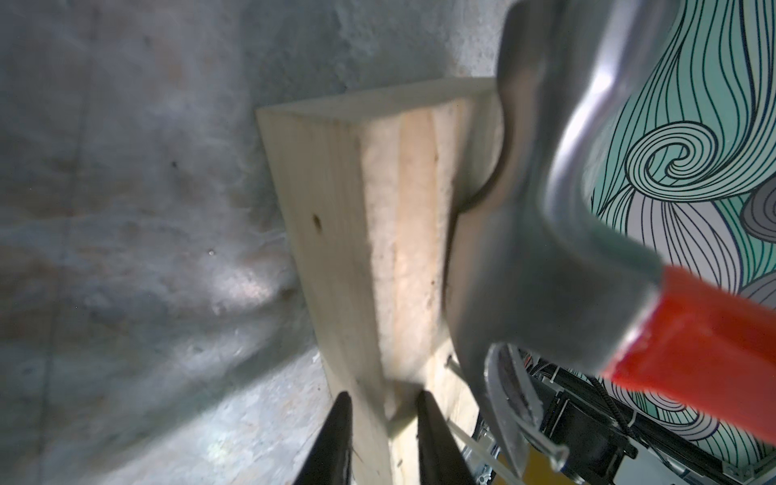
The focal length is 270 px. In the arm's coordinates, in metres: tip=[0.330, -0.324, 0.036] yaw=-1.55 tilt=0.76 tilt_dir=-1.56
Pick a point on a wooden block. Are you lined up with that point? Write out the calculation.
Wooden block: pixel (376, 157)
Going straight down, the gripper lands at: (383, 401)
Error right in the picture ≈ -0.009 m
Error up in the picture ≈ 0.080 m
Picture right, in the arm's axes = (cos(yaw), sin(yaw)) = (cos(-1.55), sin(-1.55)) = (0.021, -1.000)
Picture up, in the arm's axes = (-sin(yaw), cos(yaw)) = (1.000, 0.021)
Move = error right × picture right + error up × picture up = -0.009 × (0.021, -1.000) + 0.080 × (1.000, 0.021) = (0.080, 0.011) m
Goal = tip + move = (0.330, -0.324) + (0.080, 0.011) = (0.410, -0.313) m
Distance to move = √(0.080² + 0.011²) = 0.081 m
Lined up (within 0.02 m)? 0.081 ≥ 0.02, so no
